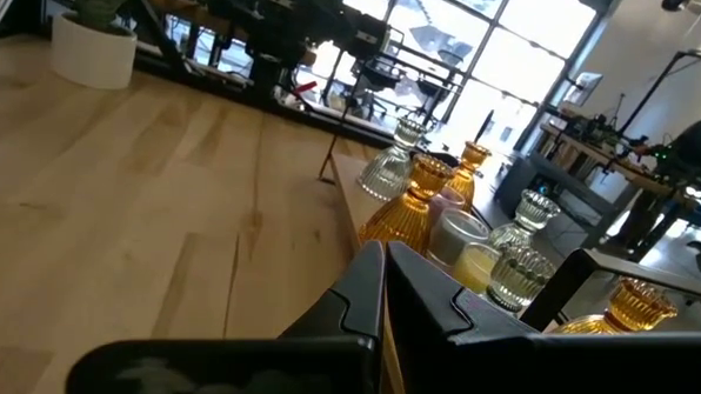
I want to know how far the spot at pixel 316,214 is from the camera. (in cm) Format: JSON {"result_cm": 45.5}
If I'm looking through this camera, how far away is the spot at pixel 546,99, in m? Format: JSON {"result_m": 4.671}
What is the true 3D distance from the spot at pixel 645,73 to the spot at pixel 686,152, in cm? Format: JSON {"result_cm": 161.6}
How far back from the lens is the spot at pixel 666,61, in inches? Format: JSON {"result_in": 153.1}
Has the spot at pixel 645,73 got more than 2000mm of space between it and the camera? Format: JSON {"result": true}
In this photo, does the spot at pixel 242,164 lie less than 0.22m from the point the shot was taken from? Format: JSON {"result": false}
